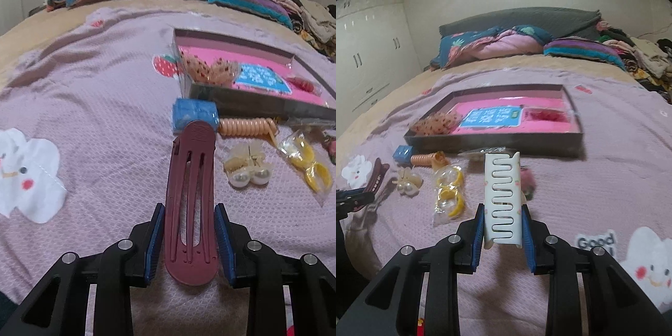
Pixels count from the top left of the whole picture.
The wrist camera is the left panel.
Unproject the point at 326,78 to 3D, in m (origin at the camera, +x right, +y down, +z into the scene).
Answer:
(0.432, -0.253, 0.345)

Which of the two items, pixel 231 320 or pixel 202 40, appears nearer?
pixel 231 320

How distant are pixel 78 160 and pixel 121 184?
0.051m

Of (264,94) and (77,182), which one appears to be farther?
(264,94)

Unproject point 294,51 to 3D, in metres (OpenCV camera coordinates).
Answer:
(0.400, -0.382, 0.428)

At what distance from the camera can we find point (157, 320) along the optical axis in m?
0.103

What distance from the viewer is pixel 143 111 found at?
7.75 inches

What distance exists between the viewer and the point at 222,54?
0.318 m

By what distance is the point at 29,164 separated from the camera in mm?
153

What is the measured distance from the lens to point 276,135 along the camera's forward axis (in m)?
0.198

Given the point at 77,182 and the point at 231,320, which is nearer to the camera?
the point at 231,320

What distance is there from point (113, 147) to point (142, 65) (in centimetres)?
16.0

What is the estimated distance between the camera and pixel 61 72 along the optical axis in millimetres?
246

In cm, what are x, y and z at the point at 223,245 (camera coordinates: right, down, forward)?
(2.6, 3.7, 8.3)

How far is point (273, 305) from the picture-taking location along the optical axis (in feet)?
0.132

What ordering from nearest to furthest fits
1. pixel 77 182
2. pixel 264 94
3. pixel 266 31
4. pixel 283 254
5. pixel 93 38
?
1. pixel 283 254
2. pixel 77 182
3. pixel 264 94
4. pixel 93 38
5. pixel 266 31

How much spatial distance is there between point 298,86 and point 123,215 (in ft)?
1.210

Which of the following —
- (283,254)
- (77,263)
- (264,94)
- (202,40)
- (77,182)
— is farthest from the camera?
(202,40)

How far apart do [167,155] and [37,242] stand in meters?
0.139

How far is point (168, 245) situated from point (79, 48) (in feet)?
1.102

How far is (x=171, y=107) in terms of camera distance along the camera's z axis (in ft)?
0.679

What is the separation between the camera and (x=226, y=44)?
32.2 cm

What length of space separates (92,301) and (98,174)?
10.4 centimetres
